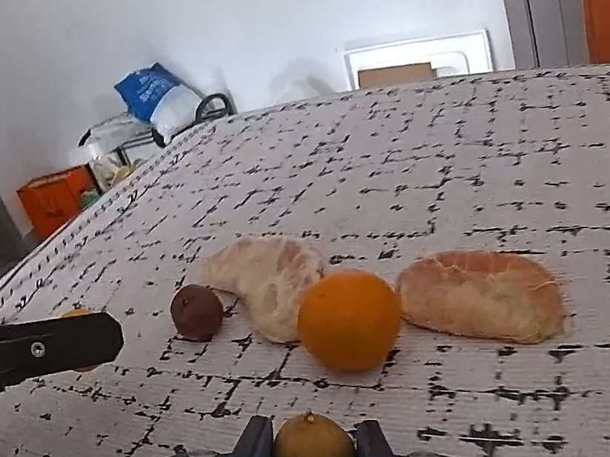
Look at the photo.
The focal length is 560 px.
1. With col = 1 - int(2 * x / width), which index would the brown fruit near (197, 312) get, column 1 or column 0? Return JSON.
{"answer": "column 1"}
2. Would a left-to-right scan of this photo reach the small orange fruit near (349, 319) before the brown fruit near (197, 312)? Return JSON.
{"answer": "no"}
